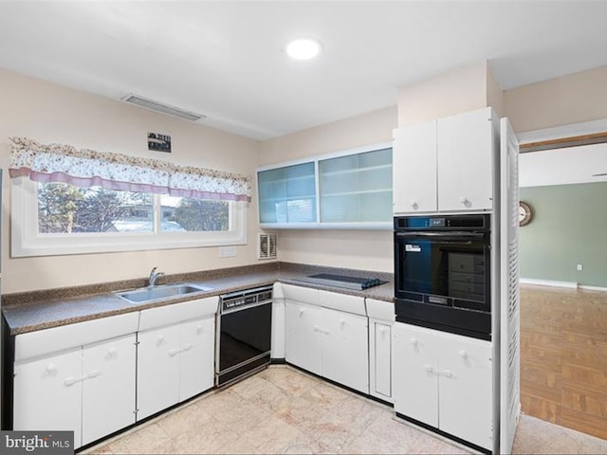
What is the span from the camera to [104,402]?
1960 millimetres

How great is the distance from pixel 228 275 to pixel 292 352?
1026 millimetres

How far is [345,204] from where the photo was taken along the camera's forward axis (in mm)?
2883

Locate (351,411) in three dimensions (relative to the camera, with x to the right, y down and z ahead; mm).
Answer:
(350, 1346, 2307)

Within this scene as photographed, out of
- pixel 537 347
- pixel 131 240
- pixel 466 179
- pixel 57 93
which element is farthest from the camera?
pixel 537 347

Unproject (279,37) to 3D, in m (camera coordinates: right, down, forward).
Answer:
(-0.13, -1.03, 1.71)

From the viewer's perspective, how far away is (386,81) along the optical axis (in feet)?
7.39

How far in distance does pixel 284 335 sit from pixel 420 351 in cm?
138

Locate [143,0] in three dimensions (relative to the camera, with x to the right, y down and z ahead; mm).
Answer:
(-725, -1030, 1434)

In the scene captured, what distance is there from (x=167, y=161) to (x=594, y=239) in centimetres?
874

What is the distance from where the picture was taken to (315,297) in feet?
8.93

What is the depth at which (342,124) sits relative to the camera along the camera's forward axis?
121 inches

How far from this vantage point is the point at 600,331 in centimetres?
413

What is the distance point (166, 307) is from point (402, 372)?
1694 mm

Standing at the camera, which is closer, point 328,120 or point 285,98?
point 285,98

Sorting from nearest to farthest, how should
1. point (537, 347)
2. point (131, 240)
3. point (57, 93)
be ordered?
point (57, 93)
point (131, 240)
point (537, 347)

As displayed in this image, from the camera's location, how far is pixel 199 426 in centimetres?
215

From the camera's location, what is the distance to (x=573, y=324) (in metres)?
4.41

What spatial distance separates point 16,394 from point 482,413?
256 centimetres

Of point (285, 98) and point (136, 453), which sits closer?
point (136, 453)

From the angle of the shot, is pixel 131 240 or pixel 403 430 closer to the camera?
pixel 403 430

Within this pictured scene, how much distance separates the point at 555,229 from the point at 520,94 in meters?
6.84

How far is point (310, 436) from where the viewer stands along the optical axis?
2.04 meters
